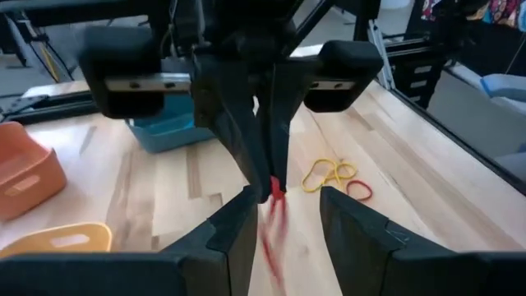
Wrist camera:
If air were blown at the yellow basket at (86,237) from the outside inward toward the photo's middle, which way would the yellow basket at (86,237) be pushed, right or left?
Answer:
right
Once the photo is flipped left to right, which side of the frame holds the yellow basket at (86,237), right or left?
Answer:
right
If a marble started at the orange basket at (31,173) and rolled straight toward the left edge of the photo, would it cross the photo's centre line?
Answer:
no
